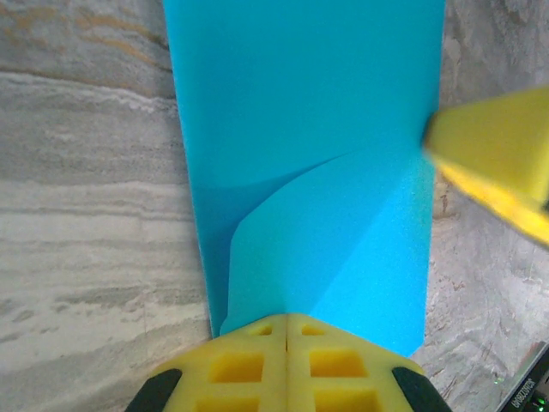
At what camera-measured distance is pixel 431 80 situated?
0.367ft

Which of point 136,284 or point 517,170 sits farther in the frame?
point 517,170

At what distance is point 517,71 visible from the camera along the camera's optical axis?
157 mm

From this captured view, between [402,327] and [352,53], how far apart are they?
0.342ft

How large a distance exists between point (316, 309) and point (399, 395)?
1.77 inches

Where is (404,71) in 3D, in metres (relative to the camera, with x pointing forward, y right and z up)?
(0.102, 0.038, 0.041)

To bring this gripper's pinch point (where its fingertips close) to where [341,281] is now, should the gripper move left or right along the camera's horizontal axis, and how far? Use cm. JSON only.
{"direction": "right", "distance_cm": 1.8}

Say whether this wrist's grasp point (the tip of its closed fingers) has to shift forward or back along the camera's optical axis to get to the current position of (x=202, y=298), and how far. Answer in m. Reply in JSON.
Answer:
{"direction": "back", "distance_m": 0.017}

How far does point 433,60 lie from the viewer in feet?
0.36

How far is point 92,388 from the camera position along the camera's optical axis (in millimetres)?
65

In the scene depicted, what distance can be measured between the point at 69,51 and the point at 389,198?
93 mm

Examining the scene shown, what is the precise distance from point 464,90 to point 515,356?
24.9 cm

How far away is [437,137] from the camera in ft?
0.37

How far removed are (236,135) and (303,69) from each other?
2.4 cm

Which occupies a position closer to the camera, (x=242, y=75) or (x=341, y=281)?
(x=242, y=75)

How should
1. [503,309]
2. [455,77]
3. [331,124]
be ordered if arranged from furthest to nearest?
[503,309] > [455,77] > [331,124]

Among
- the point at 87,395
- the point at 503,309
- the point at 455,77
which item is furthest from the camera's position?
the point at 503,309

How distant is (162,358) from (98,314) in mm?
19

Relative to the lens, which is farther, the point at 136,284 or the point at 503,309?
the point at 503,309

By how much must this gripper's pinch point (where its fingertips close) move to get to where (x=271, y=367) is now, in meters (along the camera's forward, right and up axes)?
(-0.029, -0.003, 0.004)

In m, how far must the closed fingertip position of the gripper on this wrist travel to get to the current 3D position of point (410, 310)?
0.07

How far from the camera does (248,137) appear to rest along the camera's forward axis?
7.3cm

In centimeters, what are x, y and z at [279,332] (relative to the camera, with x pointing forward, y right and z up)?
(7.8, 0.0, -2.9)

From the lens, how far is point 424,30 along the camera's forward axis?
104mm

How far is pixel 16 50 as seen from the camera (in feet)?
0.16

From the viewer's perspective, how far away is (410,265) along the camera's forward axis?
0.418 ft

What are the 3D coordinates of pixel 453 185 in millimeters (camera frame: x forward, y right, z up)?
(140, 73, 9)
